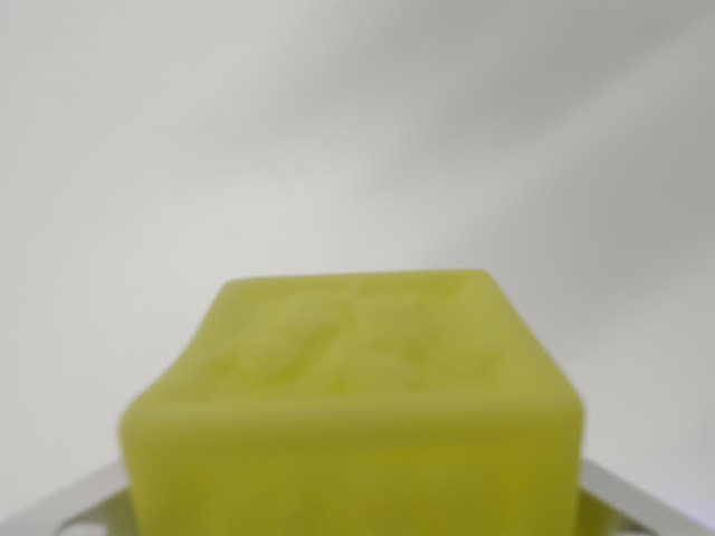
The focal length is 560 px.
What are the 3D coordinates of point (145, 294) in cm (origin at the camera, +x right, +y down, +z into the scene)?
(-14.8, 1.6, 38.2)

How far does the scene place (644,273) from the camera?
0.374 meters

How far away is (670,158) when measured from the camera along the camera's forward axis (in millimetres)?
351

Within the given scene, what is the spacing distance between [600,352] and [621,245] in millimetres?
76

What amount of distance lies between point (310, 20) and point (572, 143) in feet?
0.570

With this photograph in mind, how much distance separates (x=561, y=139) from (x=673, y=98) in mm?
68

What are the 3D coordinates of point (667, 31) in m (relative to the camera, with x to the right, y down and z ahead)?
(0.174, -0.138, 0.330)

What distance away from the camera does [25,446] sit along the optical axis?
41.9cm

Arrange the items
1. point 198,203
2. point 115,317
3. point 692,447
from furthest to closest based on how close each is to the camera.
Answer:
point 692,447 > point 115,317 > point 198,203

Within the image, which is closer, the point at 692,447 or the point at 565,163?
the point at 565,163

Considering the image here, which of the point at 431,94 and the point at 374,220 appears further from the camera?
the point at 374,220

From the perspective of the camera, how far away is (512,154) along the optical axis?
0.352 m

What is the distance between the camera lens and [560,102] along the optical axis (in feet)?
1.122

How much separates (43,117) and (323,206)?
178 millimetres

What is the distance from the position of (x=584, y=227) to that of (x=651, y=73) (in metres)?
0.098

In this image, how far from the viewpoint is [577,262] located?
372 mm

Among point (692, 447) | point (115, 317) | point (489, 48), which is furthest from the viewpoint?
point (692, 447)

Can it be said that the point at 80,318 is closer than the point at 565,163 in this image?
No

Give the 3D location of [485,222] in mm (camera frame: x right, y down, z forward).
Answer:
(77, -30, 365)

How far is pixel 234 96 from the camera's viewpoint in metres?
0.343

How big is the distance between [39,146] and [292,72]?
16.4 cm

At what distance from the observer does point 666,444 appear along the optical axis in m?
0.414

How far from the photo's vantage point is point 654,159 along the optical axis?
352mm
